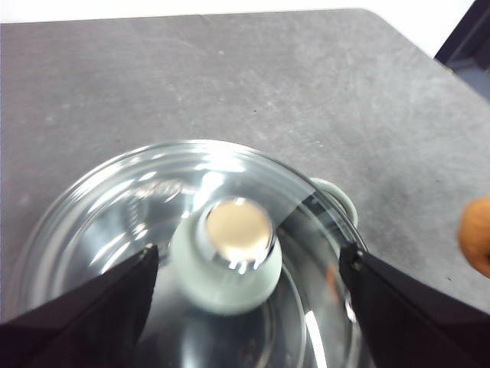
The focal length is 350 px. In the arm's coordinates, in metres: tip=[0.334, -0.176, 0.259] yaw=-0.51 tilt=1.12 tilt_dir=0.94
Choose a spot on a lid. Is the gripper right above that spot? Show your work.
Lid: at (152, 231)
Going straight down, the gripper lands: below the picture
Error right in the picture ≈ -0.052 m
Error up in the picture ≈ 0.113 m
Picture right, in the arm's axes = (cos(yaw), sin(yaw)) = (cos(-0.51), sin(-0.51)) = (0.873, -0.488)
Picture up, in the arm's axes = (-sin(yaw), cos(yaw)) = (0.488, 0.873)
Move = error right × picture right + error up × picture up = -0.052 × (0.873, -0.488) + 0.113 × (0.488, 0.873) = (0.010, 0.124) m
New position = tip + move = (0.334, -0.176) + (0.010, 0.124) = (0.344, -0.052) m
Distance to move = √(0.010² + 0.124²) = 0.124 m
Lined up (within 0.02 m)? 0.124 ≥ 0.02, so no
